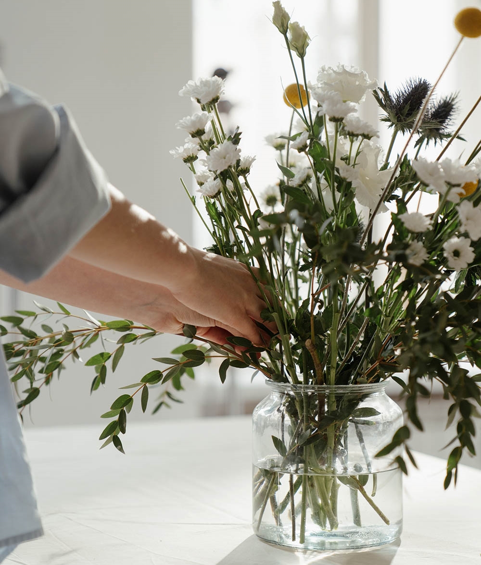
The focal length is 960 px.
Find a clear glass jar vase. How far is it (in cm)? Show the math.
Pixel: (326, 466)
Edge pixels: (319, 386), (334, 549)
Apparent span = sqrt((334 - 319)^2 + (549 - 386)^2) = 164 px
Physical span ≈ 18.5 cm
Depth = focal length * physical span / apparent span = 960 * 18.5 / 164 = 108.3 cm
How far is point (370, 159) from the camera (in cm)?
104.5
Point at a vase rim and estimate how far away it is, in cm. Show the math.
Pixel: (327, 387)
Edge pixels: (265, 383), (385, 387)
Apparent span = sqrt((385 - 265)^2 + (387 - 383)^2) = 120 px
Physical span ≈ 13.3 cm
Depth = focal length * physical span / apparent span = 960 * 13.3 / 120 = 106.4 cm
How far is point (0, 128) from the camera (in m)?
0.840
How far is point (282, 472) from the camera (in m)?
1.095
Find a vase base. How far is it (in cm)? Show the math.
Pixel: (333, 537)
Edge pixels: (257, 536), (399, 536)
Apparent span = 399 - 257 = 142 px
Physical span ≈ 16.2 cm
Depth = focal length * physical span / apparent span = 960 * 16.2 / 142 = 109.5 cm
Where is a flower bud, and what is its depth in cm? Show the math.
Pixel: (298, 38)
Edge pixels: (294, 21), (303, 56)
Apparent span = sqrt((303 - 294)^2 + (56 - 21)^2) = 36 px
Physical span ≈ 4.0 cm
Depth = focal length * physical span / apparent span = 960 * 4.0 / 36 = 106.7 cm
